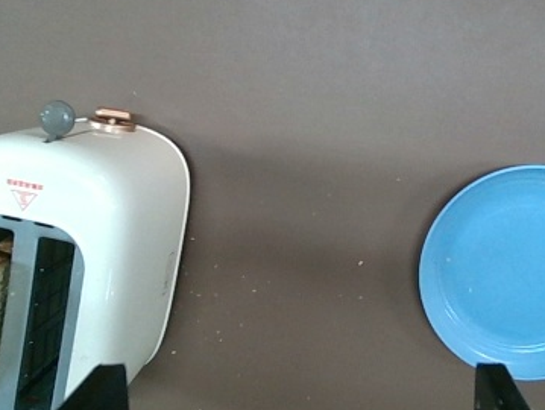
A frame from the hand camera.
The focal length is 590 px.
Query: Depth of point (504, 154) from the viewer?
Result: roughly 51.0 cm
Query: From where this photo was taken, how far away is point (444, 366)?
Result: roughly 55.6 cm
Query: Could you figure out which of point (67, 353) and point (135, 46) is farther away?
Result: point (135, 46)
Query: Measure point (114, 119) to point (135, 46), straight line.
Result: roughly 7.7 cm
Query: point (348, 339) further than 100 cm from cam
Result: no
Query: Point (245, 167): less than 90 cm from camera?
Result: yes
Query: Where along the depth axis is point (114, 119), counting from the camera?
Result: roughly 50.3 cm
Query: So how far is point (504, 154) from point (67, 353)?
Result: roughly 38.4 cm
